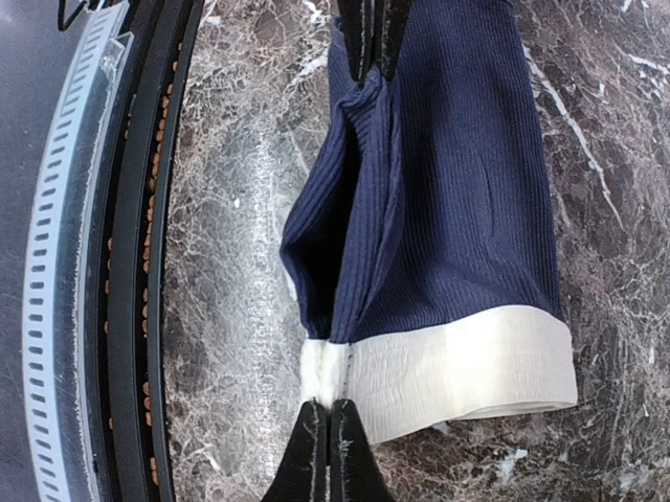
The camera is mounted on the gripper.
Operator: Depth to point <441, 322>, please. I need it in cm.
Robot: 13.2 centimeters
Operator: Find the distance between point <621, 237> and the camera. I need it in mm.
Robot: 141 millimeters
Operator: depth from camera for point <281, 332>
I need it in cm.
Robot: 16.0 centimeters
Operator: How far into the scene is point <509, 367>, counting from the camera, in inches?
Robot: 4.6 inches
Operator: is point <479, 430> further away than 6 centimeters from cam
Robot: yes
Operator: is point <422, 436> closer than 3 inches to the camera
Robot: no
